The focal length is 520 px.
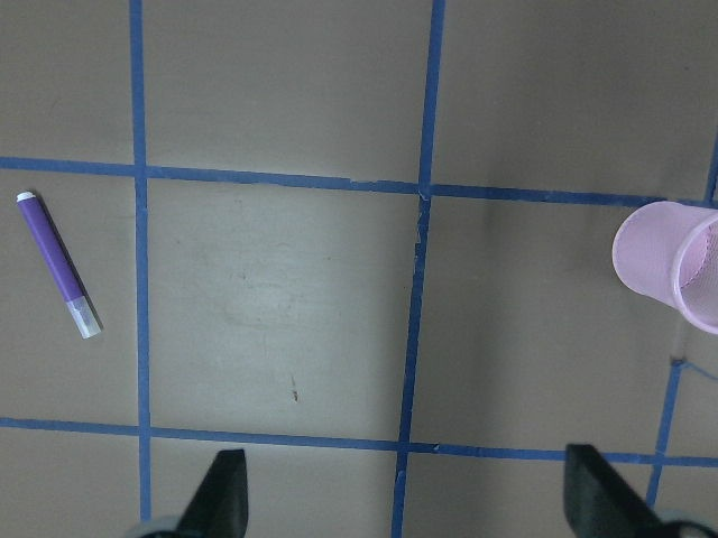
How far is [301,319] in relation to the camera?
0.463m

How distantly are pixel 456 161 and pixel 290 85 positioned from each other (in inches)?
5.92

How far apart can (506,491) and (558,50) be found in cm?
39.6

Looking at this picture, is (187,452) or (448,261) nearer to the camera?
(448,261)

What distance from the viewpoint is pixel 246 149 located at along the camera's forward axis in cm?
43.4

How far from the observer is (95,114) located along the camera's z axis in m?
0.429

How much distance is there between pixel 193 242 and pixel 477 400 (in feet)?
0.954

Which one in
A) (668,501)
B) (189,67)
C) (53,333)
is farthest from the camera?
(668,501)

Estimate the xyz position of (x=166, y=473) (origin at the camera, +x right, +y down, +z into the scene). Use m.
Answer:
(-0.185, 0.192, 0.493)

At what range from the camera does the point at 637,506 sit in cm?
11.2

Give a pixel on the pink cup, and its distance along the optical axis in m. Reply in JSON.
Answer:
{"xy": [673, 263], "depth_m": 0.354}

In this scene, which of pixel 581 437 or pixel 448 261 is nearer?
pixel 448 261

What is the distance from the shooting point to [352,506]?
49.9 cm

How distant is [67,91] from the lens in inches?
16.77

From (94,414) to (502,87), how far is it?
462 millimetres

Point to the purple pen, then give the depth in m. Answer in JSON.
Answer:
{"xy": [57, 265], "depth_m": 0.444}

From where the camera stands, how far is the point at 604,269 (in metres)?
0.452

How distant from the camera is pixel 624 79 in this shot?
42.3cm

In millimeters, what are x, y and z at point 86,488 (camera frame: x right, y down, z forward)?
(-263, 208, 496)
